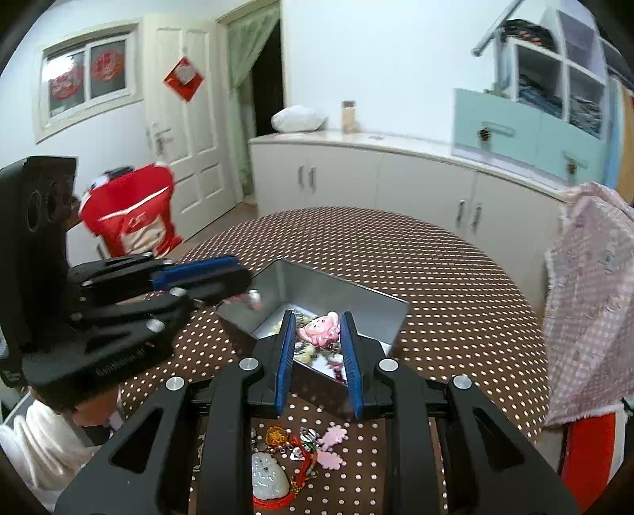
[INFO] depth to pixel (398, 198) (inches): 37.5
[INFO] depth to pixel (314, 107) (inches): 55.2
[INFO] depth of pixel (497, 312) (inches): 9.8
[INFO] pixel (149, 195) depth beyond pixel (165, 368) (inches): 24.6
